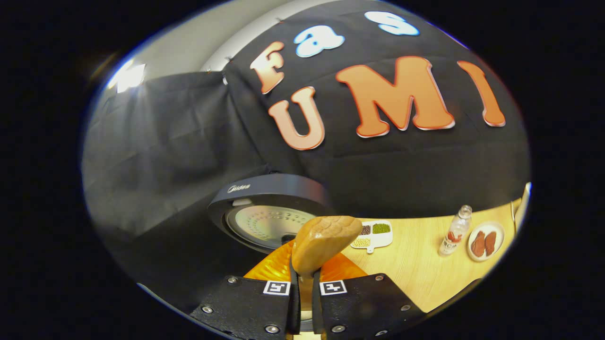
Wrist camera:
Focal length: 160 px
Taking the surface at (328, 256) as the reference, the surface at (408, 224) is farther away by 38.3 centimeters.
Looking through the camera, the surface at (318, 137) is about 63.1 centimeters away.
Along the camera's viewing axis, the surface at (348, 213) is 72.1 centimeters out.
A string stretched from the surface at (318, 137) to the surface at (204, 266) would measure 113.4 centimeters.
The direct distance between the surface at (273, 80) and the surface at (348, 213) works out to 85.3 centimeters.
